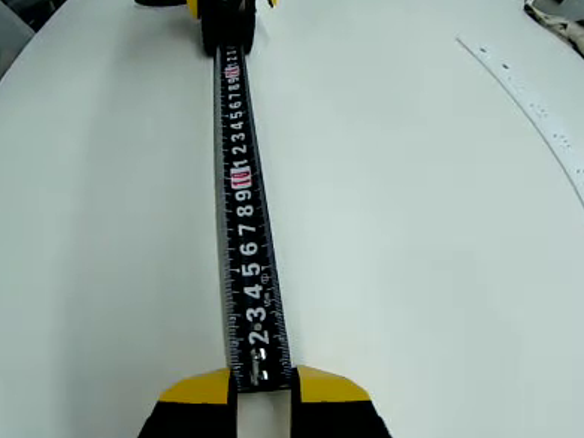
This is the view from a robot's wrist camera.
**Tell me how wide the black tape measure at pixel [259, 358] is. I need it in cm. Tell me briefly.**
The breadth of the black tape measure at pixel [259, 358] is about 2.3 centimetres.

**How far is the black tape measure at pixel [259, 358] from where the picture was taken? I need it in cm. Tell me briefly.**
The black tape measure at pixel [259, 358] is at a depth of 11.6 centimetres.

